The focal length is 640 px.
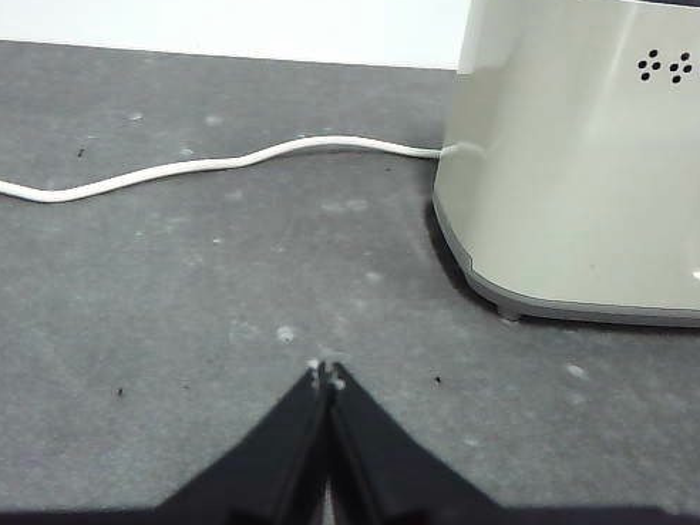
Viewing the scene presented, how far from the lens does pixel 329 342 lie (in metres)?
0.329

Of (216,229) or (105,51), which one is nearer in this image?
(216,229)

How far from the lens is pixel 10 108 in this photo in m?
0.541

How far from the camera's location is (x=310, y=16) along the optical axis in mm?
726

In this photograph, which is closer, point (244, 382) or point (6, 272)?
point (244, 382)

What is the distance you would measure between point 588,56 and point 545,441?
165 mm

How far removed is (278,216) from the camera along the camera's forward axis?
0.431m

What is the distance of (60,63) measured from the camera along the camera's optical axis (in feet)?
2.137

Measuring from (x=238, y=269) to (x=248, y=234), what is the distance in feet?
0.136

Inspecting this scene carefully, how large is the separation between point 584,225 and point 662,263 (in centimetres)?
4.7

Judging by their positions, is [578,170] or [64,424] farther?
[578,170]

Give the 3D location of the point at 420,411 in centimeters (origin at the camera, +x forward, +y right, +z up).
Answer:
(29.5, 3.2, -6.8)

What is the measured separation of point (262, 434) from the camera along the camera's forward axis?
9.8 centimetres

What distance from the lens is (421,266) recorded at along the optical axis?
0.397 meters

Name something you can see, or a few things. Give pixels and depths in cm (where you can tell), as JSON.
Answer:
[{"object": "toaster", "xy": [615, 152], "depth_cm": 28.9}, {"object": "white power cable", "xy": [147, 174]}]

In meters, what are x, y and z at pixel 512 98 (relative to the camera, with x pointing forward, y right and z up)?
(0.305, 0.076, 0.077)

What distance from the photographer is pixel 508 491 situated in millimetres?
264

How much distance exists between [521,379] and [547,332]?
4.4 centimetres
